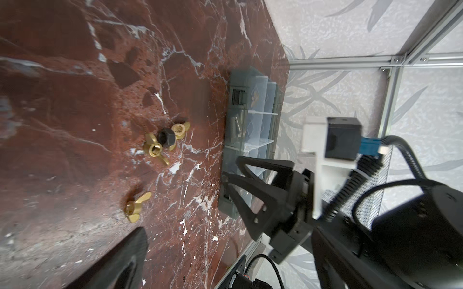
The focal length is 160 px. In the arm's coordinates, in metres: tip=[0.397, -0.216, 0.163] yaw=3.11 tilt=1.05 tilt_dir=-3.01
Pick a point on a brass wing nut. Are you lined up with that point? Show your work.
Brass wing nut: pixel (134, 206)
Going straight down, the gripper lands at: (104, 172)
Error right in the picture: about 0.014 m
Error up in the picture: about -0.044 m
Picture right, in the arm's axes = (cos(yaw), sin(yaw)) = (cos(3.11), sin(3.11)) = (-1.000, 0.032)
Picture up, in the arm's axes = (-sin(yaw), cos(yaw)) = (-0.032, -1.000)
Move = error right * picture right + error up * picture up = 0.014 * (-1.000, 0.032) + (-0.044) * (-0.032, -1.000) = (-0.013, 0.044) m
Goal = tip + move = (0.397, -0.216) + (-0.013, 0.044) = (0.384, -0.172) m
Length of the move = sqrt((-0.013)^2 + 0.044^2) = 0.046 m
Lined up (within 0.02 m)? 0.046 >= 0.02, so no
